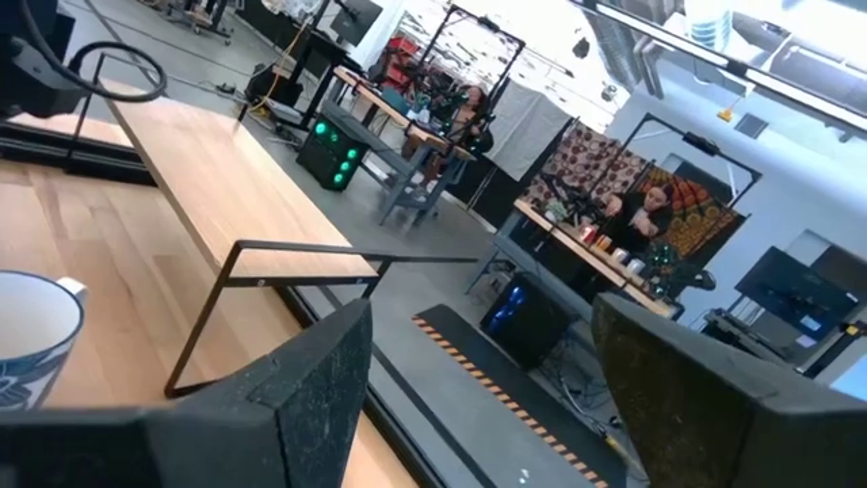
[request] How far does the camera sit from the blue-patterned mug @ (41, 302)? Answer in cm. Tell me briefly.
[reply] 30.4 centimeters from the camera.
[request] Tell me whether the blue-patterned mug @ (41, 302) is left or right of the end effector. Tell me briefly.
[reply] left
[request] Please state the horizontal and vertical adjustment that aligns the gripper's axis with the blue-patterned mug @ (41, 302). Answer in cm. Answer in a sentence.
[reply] You'd move 28.3 centimeters to the left and 9.1 centimeters down.
